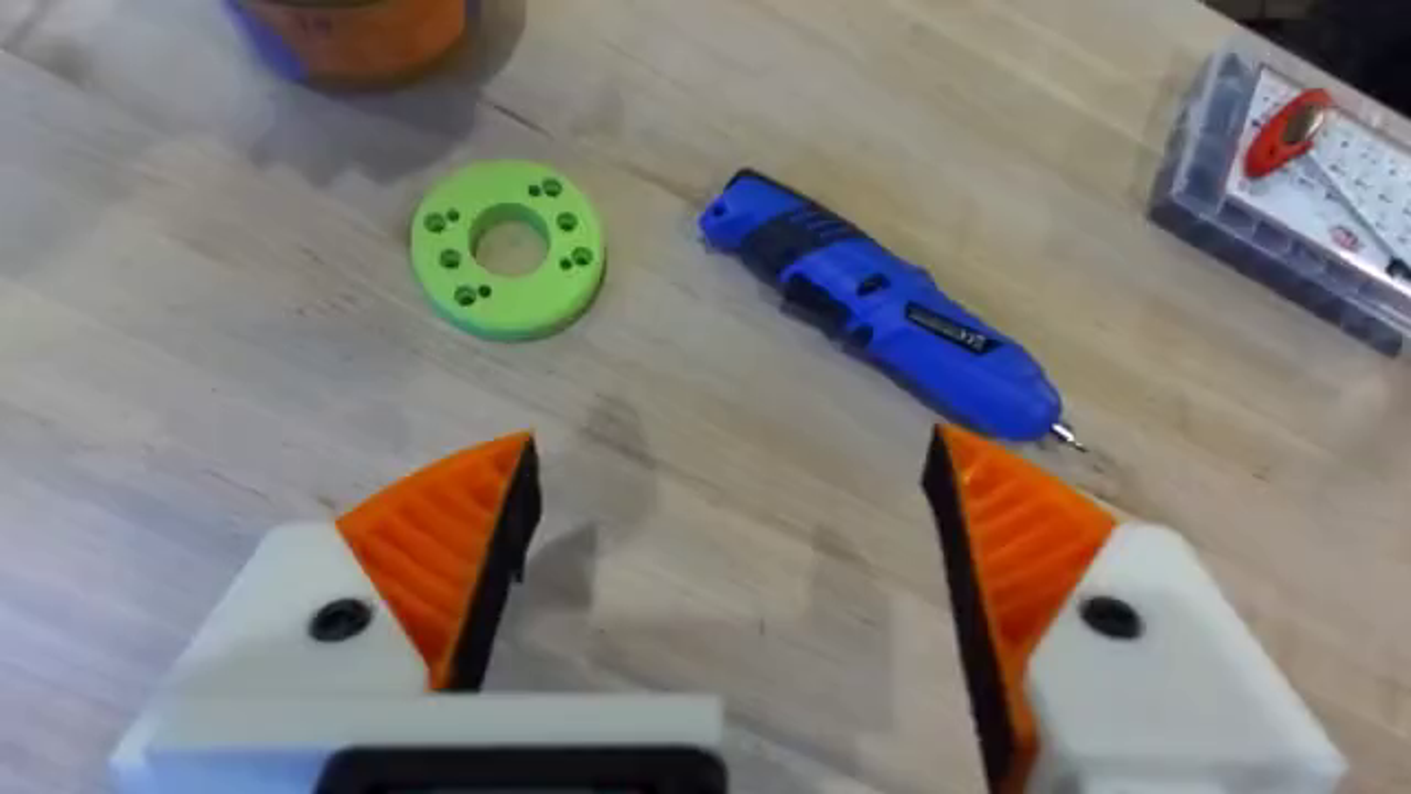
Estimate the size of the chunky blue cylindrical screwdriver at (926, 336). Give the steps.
Physical span ≈ 23.4 cm
Opposite edges: (720, 196), (1075, 438)
Apparent span = √((1075 - 720)² + (438 - 196)²) = 430 px
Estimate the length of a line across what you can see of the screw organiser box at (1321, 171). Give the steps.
Physical span ≈ 13.5 cm
Opposite edges: (1260, 280), (1363, 98)
Apparent span = √((1363 - 1260)² + (280 - 98)²) = 209 px
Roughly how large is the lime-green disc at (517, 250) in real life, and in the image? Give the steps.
Physical span ≈ 8.8 cm
Opposite edges: (411, 250), (602, 250)
Apparent span = 602 - 411 = 191 px
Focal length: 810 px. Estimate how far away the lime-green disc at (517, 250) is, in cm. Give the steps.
Distance = focal length · physical span / apparent span = 810 · 8.8 / 191 = 37.3 cm
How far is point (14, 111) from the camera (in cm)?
36.8
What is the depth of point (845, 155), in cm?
45.9
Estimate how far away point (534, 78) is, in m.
0.428
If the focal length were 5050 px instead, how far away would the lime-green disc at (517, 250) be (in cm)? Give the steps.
Distance = focal length · physical span / apparent span = 5050 · 8.8 / 191 = 232.7 cm
